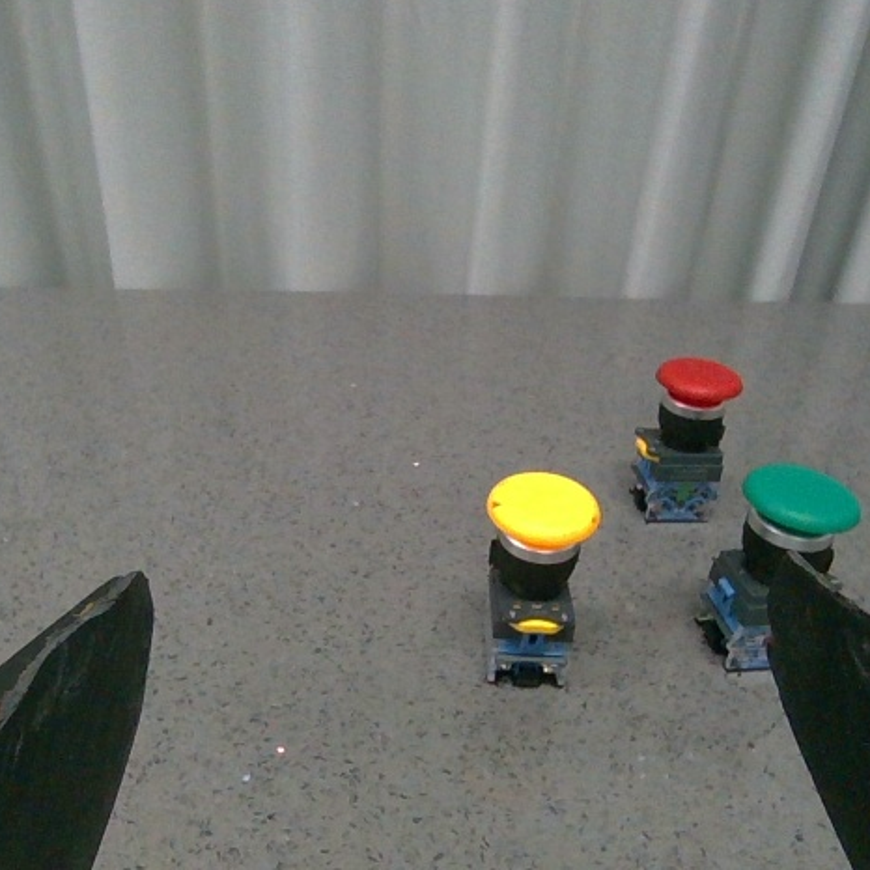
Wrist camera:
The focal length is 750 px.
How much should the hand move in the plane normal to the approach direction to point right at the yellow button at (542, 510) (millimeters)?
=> right: 47 millimeters, down: 81 millimeters
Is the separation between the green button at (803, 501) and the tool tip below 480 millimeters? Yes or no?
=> yes
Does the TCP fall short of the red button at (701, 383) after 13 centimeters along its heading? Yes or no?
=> yes
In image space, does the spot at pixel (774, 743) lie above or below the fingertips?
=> below
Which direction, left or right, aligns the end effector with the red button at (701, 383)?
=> right
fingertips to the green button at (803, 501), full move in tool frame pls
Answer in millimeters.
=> right: 143 millimeters, down: 83 millimeters, forward: 138 millimeters
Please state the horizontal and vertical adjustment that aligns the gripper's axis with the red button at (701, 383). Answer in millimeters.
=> right: 139 millimeters, down: 81 millimeters
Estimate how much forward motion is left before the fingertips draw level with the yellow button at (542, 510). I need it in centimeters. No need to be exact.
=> 13 centimeters
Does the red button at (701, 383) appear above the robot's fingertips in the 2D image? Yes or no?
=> yes
